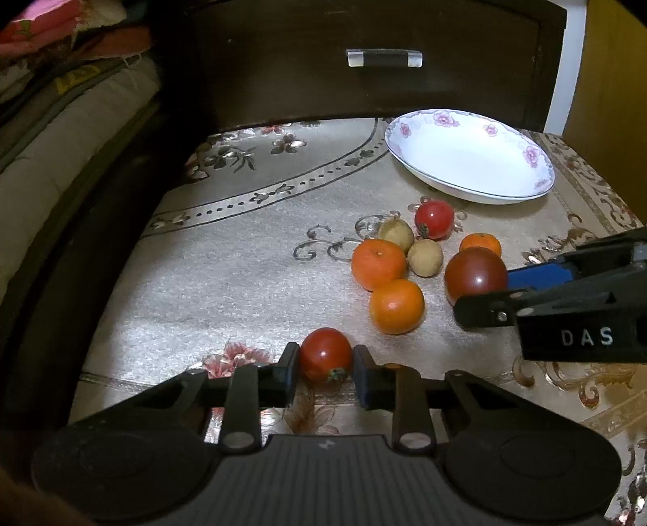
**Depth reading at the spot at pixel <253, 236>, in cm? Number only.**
23.4

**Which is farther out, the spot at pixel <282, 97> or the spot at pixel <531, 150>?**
spot at pixel <282, 97>

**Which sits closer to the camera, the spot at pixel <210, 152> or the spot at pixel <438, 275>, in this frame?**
spot at pixel <438, 275>

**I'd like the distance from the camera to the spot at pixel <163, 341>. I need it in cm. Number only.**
17.5

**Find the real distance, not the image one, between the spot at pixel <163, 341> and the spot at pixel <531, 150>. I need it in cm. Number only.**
38.6

